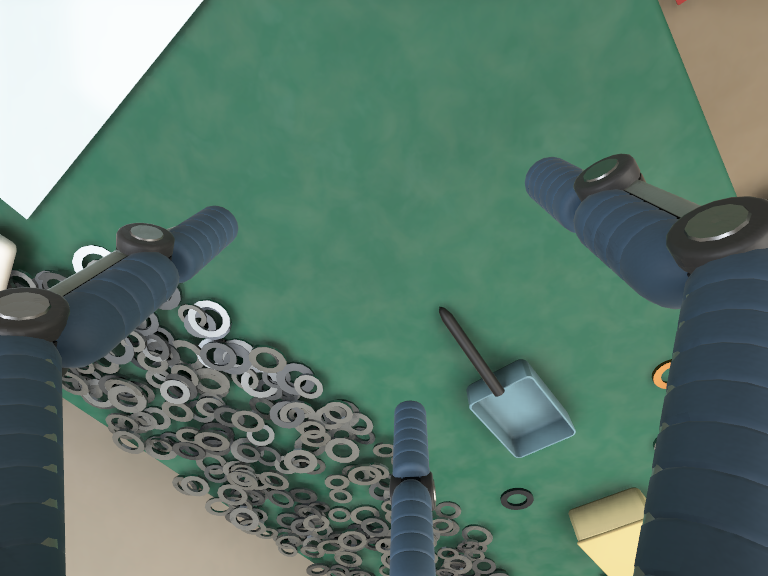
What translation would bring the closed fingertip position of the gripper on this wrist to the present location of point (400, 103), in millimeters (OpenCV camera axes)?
(15, -190, 246)

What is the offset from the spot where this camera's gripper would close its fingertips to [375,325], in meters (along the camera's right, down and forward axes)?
(-0.014, 0.053, 0.384)

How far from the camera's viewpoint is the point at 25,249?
52.2cm

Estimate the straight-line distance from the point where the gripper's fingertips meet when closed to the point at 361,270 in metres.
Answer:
0.345

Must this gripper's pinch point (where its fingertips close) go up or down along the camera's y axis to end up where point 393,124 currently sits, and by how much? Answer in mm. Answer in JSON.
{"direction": "up", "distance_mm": 173}

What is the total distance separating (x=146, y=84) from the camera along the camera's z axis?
41.7cm

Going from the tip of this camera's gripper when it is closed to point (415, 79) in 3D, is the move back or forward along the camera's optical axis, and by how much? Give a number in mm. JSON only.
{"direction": "forward", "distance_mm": 234}

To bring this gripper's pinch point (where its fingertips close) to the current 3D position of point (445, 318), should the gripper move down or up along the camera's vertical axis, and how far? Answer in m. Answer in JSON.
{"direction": "down", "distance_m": 0.041}

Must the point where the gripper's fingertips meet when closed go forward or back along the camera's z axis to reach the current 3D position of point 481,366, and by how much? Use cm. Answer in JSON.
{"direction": "forward", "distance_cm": 35.8}

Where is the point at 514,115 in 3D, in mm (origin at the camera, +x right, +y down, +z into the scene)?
(136, -179, 412)

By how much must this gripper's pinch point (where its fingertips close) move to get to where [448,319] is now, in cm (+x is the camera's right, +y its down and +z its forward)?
(8.2, 4.2, 35.3)

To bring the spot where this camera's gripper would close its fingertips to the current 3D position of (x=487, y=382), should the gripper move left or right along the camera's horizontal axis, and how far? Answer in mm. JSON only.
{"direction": "right", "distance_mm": 136}

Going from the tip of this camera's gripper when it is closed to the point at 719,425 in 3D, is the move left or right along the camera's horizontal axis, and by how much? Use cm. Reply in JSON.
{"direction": "right", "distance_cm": 3.6}

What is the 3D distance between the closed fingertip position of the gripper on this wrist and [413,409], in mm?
65

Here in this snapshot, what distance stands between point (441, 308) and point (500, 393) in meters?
0.138

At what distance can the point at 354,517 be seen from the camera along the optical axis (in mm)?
757

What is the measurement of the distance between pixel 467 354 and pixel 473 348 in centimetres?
1.1

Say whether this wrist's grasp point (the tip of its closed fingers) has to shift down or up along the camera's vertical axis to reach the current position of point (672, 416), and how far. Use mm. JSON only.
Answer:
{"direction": "down", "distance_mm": 18}

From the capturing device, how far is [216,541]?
44.54 inches

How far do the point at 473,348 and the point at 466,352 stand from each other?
0.035 ft
